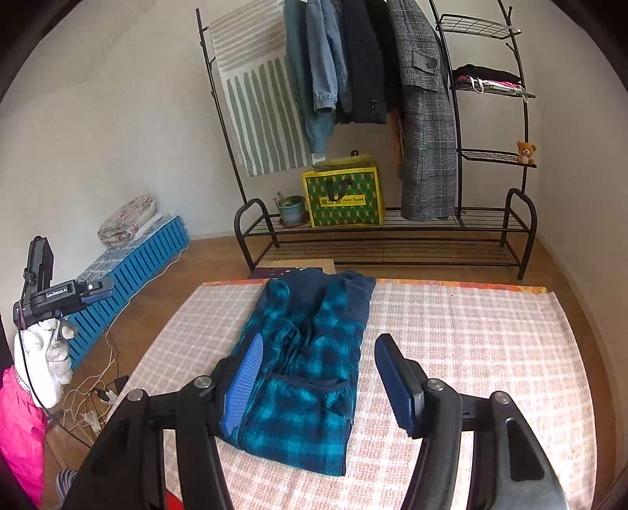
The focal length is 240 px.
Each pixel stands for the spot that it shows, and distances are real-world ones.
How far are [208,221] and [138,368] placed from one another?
5.443 ft

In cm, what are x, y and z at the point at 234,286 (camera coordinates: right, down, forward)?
(-26.6, 5.0, 76.5)

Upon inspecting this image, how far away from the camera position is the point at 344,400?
0.346 m

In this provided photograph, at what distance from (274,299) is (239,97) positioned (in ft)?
3.208

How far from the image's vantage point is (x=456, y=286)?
0.546 metres

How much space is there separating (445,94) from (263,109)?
779 millimetres

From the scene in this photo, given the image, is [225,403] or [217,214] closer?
[225,403]

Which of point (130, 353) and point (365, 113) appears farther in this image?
point (130, 353)

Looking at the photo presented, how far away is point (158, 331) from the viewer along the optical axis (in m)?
1.179

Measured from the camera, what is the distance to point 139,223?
1.833 meters

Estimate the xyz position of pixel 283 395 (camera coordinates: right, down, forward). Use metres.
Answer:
(-0.053, 0.206, 0.363)

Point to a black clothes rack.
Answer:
(393,235)

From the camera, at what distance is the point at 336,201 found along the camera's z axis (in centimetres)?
101.8

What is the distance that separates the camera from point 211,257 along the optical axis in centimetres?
175.7

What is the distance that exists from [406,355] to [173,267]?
1947 mm

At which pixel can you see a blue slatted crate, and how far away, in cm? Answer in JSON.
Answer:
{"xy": [134, 259], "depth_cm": 158.7}

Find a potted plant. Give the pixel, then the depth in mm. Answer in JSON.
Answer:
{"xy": [293, 208], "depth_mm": 1171}

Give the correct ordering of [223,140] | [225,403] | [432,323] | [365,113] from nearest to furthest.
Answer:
[225,403] → [432,323] → [365,113] → [223,140]

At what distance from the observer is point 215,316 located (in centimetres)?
66.6

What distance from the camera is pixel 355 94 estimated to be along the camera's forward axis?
0.614 meters
